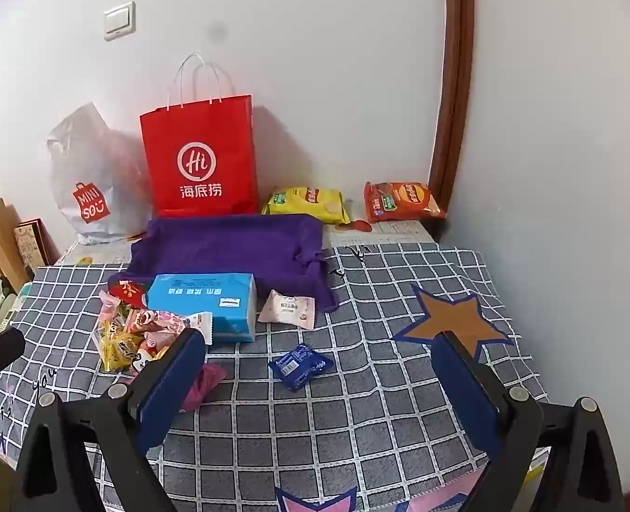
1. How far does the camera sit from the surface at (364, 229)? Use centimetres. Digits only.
62.2
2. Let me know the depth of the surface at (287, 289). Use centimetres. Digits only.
42.7
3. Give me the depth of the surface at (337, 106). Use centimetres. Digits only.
59.8
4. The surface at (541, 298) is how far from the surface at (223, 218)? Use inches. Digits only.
25.1
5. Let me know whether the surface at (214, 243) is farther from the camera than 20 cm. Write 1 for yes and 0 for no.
1
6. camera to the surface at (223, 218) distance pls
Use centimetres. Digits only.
57.6
